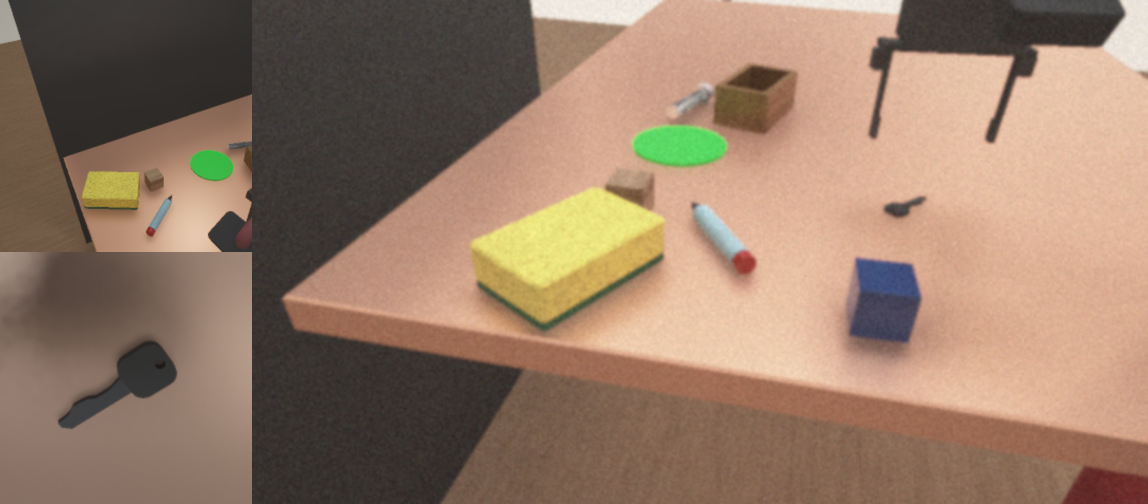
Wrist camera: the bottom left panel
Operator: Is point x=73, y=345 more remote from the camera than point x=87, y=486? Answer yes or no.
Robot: no
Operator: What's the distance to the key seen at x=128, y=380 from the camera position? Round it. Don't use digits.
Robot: twenty centimetres
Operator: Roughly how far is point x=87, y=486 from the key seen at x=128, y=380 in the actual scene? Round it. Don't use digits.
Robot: six centimetres
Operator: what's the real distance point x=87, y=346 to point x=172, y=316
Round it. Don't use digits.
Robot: three centimetres
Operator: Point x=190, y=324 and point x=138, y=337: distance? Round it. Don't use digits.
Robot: two centimetres
